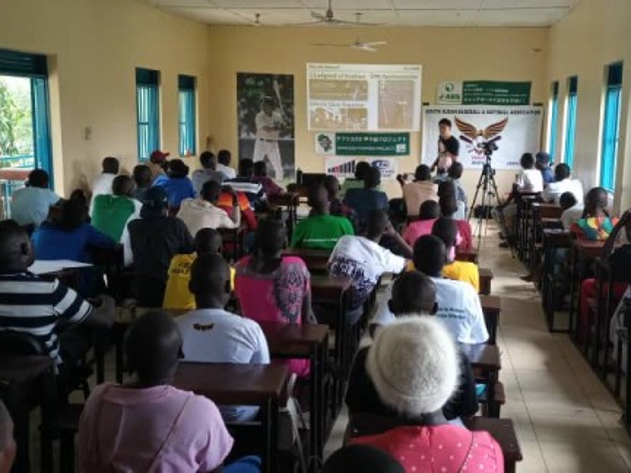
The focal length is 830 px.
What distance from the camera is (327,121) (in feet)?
39.8

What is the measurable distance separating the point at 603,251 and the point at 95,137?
17.4ft

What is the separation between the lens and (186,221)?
6.01 metres

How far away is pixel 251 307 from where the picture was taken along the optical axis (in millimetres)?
3625

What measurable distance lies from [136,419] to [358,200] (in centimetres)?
530

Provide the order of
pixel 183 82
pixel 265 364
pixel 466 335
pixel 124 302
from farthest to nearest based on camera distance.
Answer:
pixel 183 82 → pixel 124 302 → pixel 466 335 → pixel 265 364

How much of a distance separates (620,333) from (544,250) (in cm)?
212

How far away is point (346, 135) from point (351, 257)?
7918 millimetres

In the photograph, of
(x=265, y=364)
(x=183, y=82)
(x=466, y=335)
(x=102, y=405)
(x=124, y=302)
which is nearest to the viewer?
(x=102, y=405)

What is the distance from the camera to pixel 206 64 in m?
12.0

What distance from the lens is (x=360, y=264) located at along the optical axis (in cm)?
444

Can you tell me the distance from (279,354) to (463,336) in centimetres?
73

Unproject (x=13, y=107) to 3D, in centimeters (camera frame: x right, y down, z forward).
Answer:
(-273, -117, 772)

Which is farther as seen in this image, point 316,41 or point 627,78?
point 316,41

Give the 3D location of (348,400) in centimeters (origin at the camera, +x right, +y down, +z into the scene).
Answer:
(9, 43, 217)

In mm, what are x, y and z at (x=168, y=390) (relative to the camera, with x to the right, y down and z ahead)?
(-342, 360, 1968)

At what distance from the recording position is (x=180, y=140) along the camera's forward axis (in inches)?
438

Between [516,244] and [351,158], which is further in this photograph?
[351,158]

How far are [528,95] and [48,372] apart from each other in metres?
9.96

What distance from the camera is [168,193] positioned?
754cm

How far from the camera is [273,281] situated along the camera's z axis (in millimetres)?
3571

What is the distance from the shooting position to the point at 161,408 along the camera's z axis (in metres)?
1.92

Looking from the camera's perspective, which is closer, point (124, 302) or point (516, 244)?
point (124, 302)
